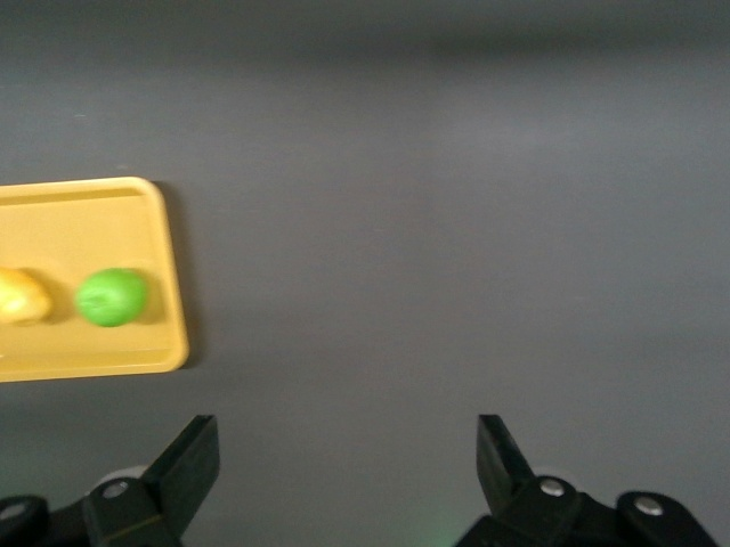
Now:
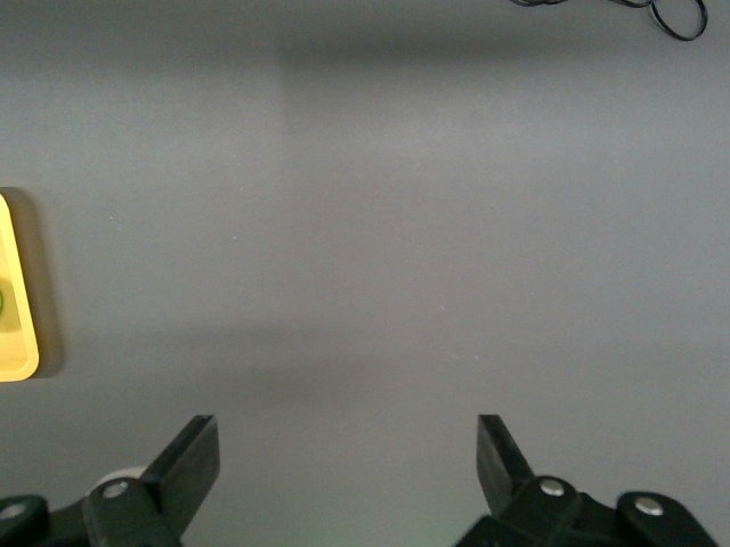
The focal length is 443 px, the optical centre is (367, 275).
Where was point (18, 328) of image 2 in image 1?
[164, 320]
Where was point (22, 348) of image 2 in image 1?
[167, 339]
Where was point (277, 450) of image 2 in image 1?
[409, 435]
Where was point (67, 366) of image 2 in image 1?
[207, 357]
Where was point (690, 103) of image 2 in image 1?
out of view
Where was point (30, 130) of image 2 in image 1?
[181, 124]
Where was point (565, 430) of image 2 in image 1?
[685, 412]
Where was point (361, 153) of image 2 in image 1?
[508, 146]
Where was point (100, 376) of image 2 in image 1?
[239, 366]
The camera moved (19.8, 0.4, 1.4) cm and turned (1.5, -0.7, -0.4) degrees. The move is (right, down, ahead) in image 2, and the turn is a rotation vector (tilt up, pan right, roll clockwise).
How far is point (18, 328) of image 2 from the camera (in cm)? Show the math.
In image 1: (164, 320)
Lens distortion: small
With the camera's turn undone = (164, 320) rotated by (-1.5, 0.7, 0.4) degrees = (170, 330)
Shift in x = 170 - 18 = 152 px
Pixels from centre = 170 - 367 = -197 px
Depth = (focal length * move right - pixels from centre * move ahead) / shift = (443 * 19.8 - (-197) * 1.4) / 152 = (8771.4 - (-275.8)) / 152 = 9047.2 / 152 = 59.5 cm
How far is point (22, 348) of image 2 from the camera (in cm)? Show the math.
In image 1: (167, 339)
Lens distortion: small
With the camera's turn undone = (167, 339) rotated by (-1.5, 0.7, 0.4) degrees = (172, 349)
Shift in x = 172 - 22 = 150 px
Pixels from centre = 172 - 367 = -195 px
Depth = (focal length * move right - pixels from centre * move ahead) / shift = (443 * 19.8 - (-195) * 1.4) / 150 = (8771.4 - (-273)) / 150 = 9044.4 / 150 = 60.3 cm
